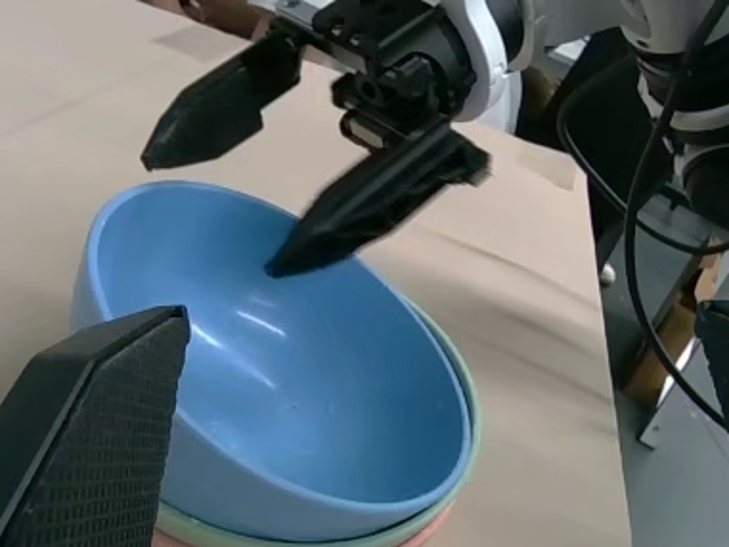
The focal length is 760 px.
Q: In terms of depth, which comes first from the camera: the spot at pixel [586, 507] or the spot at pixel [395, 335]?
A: The spot at pixel [395, 335].
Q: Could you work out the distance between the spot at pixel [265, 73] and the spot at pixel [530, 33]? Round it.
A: 11cm.
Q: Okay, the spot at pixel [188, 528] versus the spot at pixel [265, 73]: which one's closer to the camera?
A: The spot at pixel [188, 528].
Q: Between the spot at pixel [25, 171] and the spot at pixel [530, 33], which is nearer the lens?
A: The spot at pixel [530, 33].
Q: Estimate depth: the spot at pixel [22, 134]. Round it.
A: 48cm.
